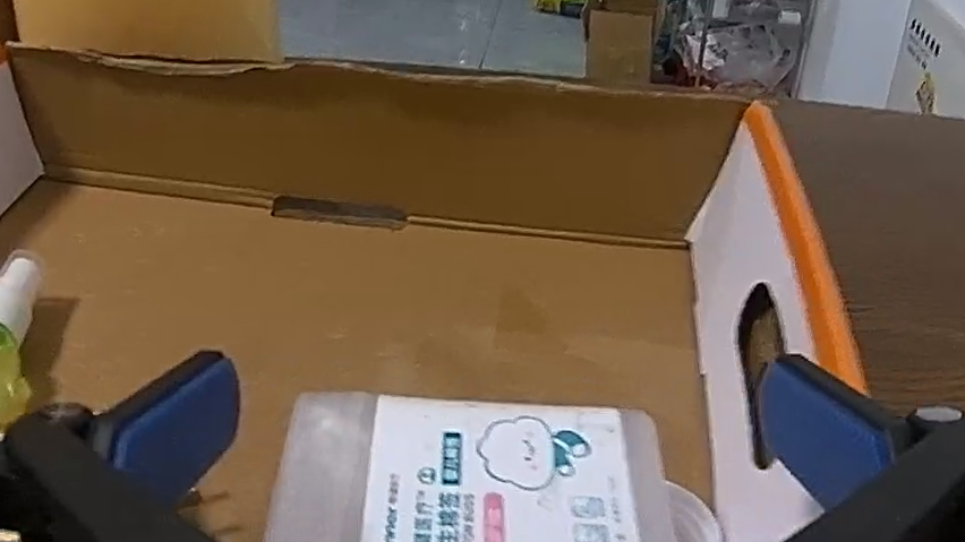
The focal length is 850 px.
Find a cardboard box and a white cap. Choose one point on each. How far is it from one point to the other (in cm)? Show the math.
Cardboard box: at (623, 8), depth ~ 203.7 cm
White cap: at (6, 299), depth ~ 25.1 cm
Difference in the image plane ~ 63.3 cm
Depth difference = 203.7 - 25.1 = 178.6 cm
Straight-line distance = sqrt(difference in the image plane**2 + depth difference**2) = sqrt(63.3**2 + 178.6**2) = 189.5 cm
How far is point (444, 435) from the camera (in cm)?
17.7
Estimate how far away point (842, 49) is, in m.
1.674
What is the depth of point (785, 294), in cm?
23.0
